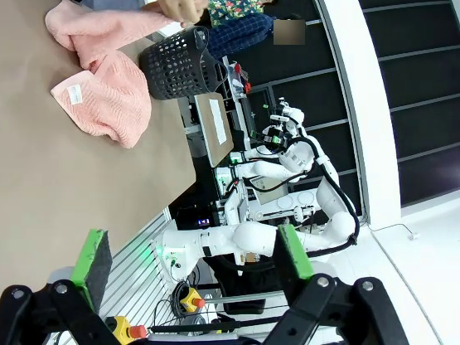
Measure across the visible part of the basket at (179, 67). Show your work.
Real size ≈ 20.8 cm
Edges: (171, 36), (193, 95)
Size in pixels = sqrt((193 - 171)^2 + (95 - 36)^2) = 63 px
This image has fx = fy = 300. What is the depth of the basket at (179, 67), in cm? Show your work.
Depth = focal length * real size / size in pixels = 300 * 20.8 / 63 = 99.0 cm
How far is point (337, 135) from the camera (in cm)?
457.6
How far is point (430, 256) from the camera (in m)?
2.866
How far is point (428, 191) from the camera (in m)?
3.884
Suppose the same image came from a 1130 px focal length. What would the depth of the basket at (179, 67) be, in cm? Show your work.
Depth = focal length * real size / size in pixels = 1130 * 20.8 / 63 = 373.1 cm
